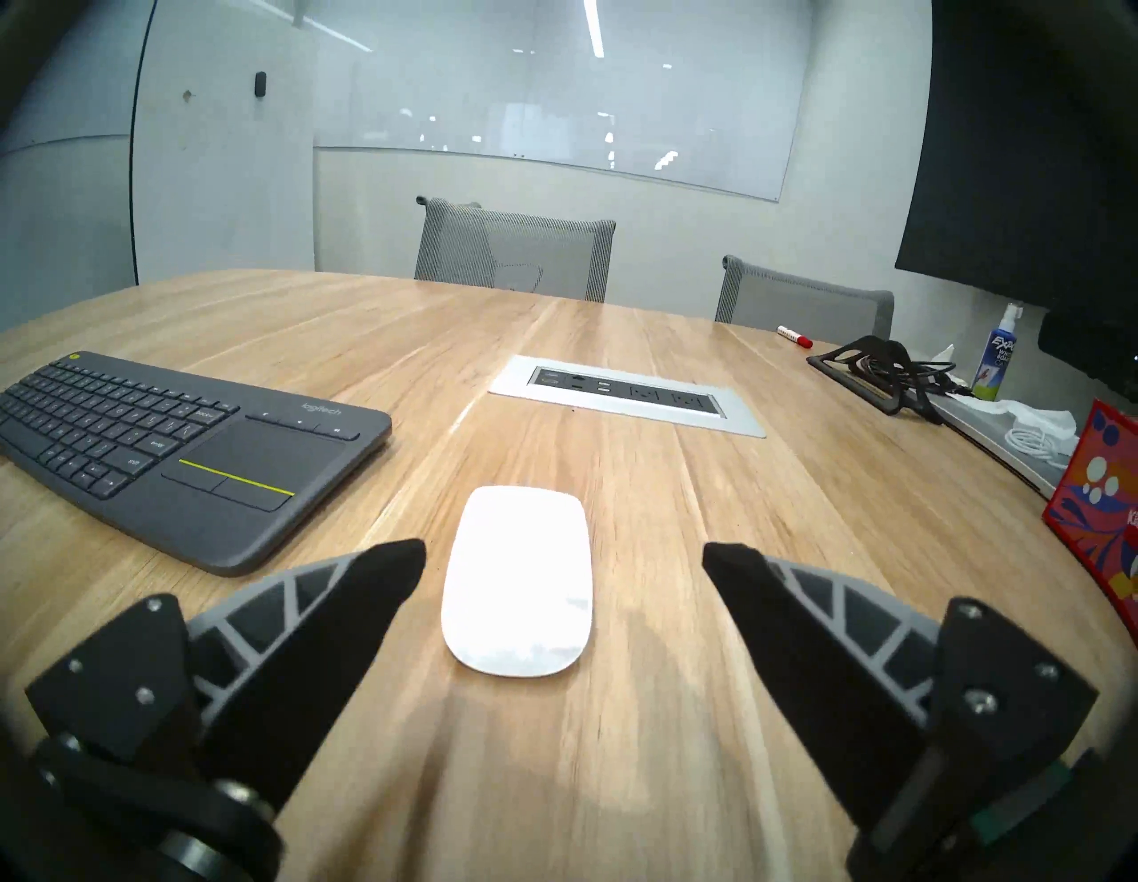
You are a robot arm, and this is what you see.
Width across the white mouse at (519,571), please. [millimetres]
The real width of the white mouse at (519,571) is roughly 61 millimetres.
